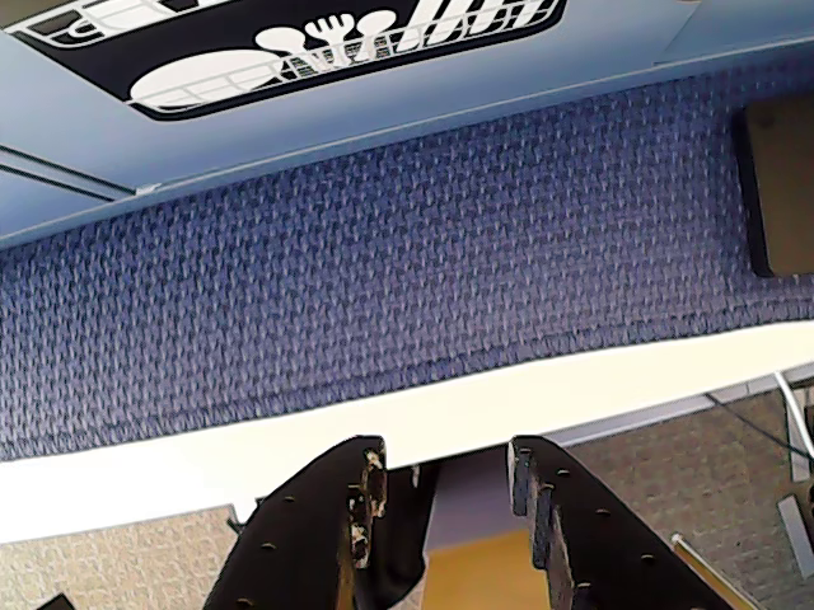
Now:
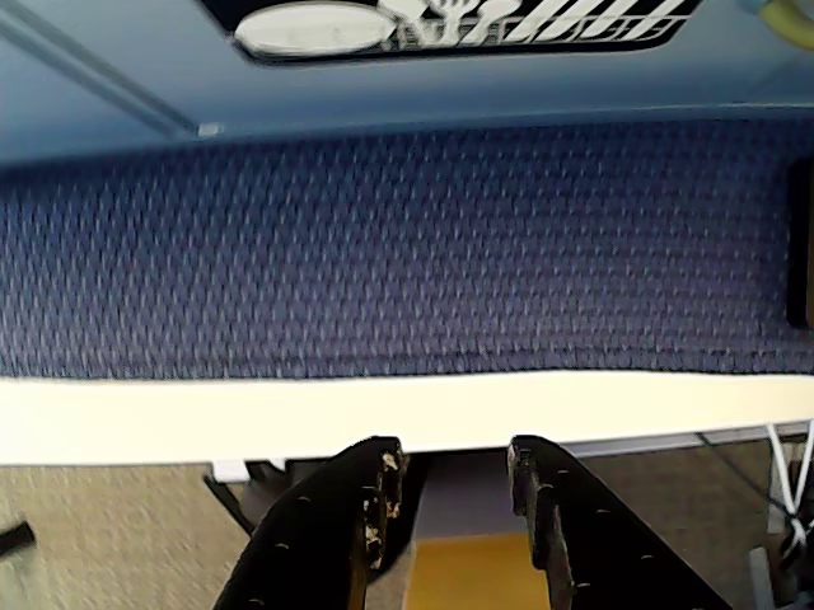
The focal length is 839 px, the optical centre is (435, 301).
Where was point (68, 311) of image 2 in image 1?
[49, 386]
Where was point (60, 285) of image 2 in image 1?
[37, 362]
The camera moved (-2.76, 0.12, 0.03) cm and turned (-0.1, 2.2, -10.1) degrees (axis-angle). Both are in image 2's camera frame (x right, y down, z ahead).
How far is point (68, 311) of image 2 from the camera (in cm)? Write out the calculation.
In image 1: (49, 386)
Lens distortion: too large to triangulate
Estimated depth ≈ 33.0 cm
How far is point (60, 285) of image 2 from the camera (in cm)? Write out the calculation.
In image 1: (37, 362)
Lens distortion: too large to triangulate
Estimated depth ≈ 33.0 cm
